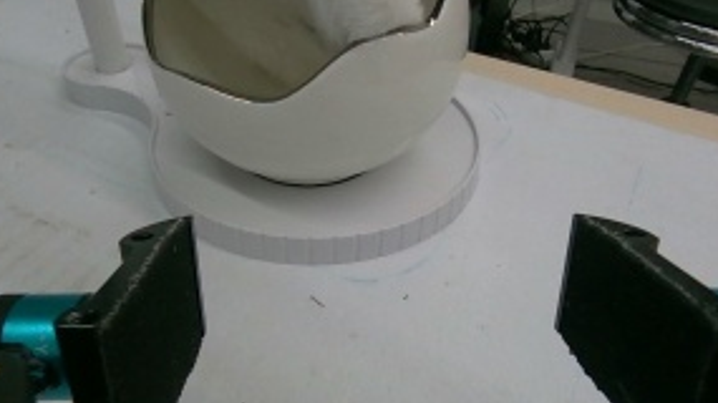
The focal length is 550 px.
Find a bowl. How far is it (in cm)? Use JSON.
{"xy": [268, 99], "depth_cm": 19.0}
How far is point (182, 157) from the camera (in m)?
0.264
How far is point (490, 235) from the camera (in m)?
0.247
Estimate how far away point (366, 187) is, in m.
0.249
